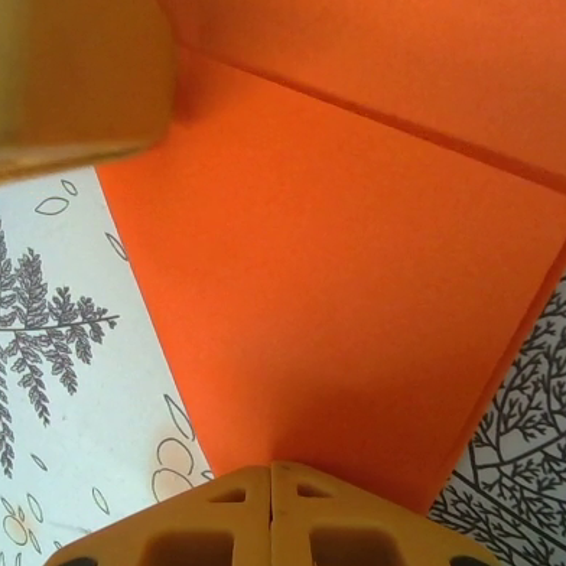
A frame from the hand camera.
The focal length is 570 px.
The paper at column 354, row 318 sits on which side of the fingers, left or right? My answer: right.
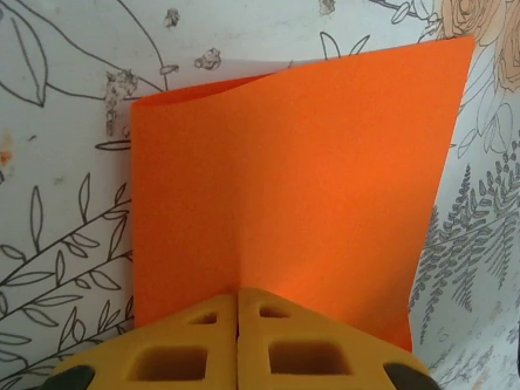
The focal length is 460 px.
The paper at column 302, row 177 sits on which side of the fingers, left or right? My answer: right.
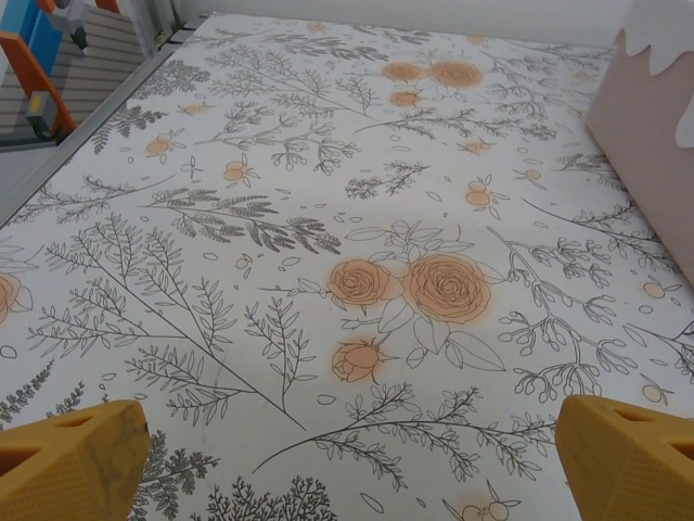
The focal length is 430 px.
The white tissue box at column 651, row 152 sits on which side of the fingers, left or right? My answer: right.
